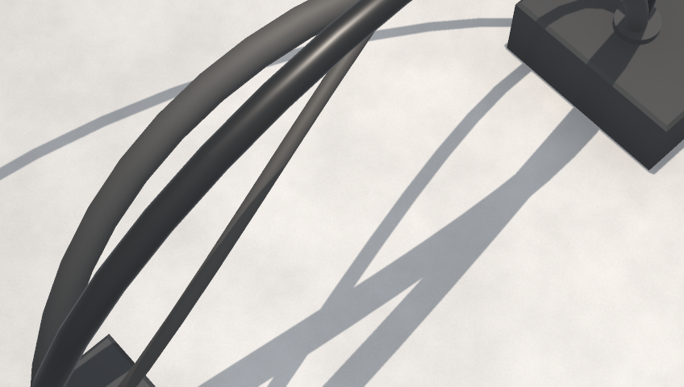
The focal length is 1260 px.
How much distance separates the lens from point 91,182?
70.4cm

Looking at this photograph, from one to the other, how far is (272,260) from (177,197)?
31.5 centimetres

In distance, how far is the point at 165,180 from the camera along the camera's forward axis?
2.309 feet

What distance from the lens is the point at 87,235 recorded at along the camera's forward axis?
1.437ft

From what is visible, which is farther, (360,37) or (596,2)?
(596,2)

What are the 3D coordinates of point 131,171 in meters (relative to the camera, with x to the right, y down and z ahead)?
(-0.071, -0.007, 0.427)

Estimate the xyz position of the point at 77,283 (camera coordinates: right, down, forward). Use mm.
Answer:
(-94, 32, 449)

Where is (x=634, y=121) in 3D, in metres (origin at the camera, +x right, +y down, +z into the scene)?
(0.158, -0.039, 0.681)

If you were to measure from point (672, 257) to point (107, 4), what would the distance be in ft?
1.179

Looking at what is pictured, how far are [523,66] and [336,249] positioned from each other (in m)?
0.159

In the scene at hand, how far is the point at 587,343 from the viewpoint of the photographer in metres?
0.659

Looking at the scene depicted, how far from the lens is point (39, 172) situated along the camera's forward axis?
70.7 cm

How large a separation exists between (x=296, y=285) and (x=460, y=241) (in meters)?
0.092

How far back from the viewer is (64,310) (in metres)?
0.455

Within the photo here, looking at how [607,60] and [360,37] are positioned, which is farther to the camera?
[607,60]

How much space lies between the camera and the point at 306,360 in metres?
0.656

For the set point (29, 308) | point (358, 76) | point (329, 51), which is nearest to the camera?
point (329, 51)

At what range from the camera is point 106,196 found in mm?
432

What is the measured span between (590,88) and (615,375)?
0.518 ft

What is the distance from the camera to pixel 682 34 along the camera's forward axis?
688mm

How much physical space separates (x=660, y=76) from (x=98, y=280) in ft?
1.291

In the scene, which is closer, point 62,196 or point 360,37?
point 360,37

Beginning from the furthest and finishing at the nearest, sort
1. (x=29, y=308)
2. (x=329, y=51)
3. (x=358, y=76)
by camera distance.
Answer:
1. (x=358, y=76)
2. (x=29, y=308)
3. (x=329, y=51)
